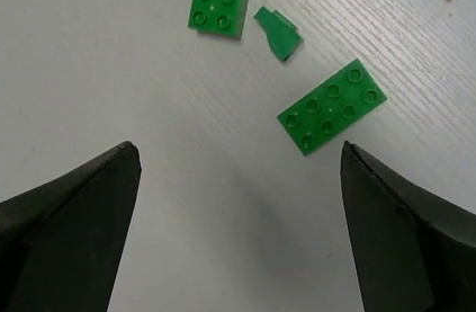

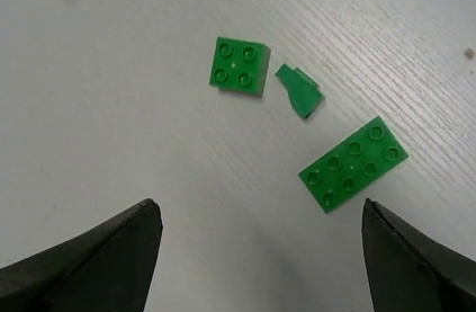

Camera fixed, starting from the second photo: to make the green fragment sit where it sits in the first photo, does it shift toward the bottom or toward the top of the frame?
toward the top
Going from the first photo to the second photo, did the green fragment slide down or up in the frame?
down
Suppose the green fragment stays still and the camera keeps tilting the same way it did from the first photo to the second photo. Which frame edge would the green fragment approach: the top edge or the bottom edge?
the bottom edge
